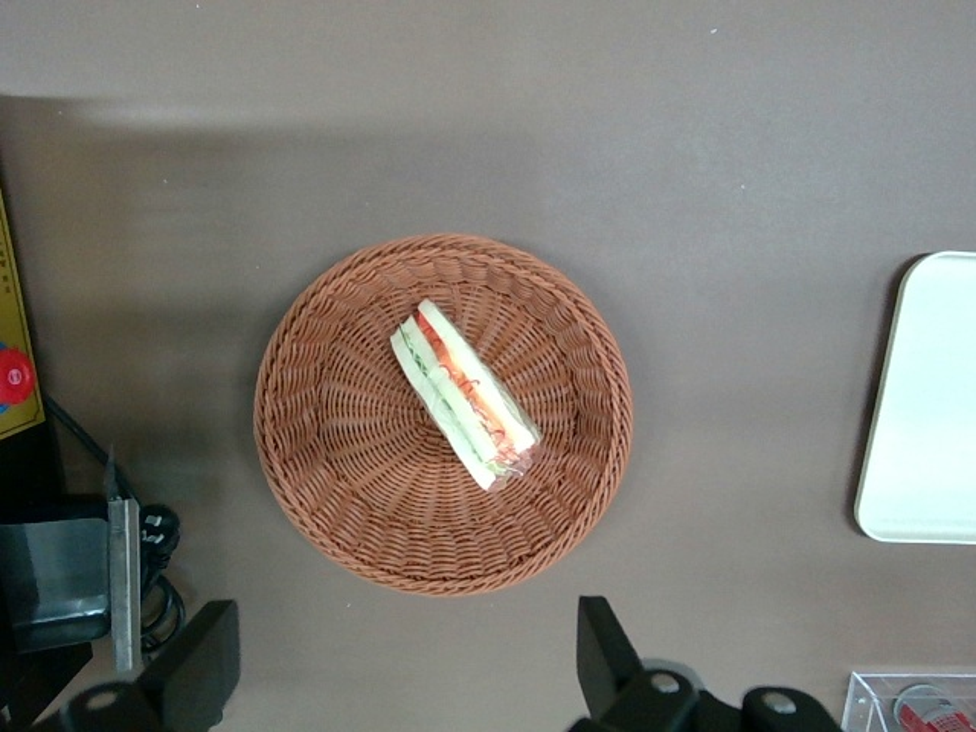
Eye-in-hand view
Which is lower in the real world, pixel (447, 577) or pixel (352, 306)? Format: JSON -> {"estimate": "pixel (352, 306)"}
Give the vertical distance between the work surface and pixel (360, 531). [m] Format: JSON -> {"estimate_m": 0.03}
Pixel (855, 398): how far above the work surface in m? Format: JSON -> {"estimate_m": 0.00}
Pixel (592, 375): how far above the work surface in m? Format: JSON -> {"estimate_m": 0.04}
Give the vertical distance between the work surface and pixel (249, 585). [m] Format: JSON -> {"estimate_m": 0.00}
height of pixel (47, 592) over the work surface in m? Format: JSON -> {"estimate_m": 0.06}
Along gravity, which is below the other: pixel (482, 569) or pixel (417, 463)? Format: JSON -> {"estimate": "pixel (417, 463)"}
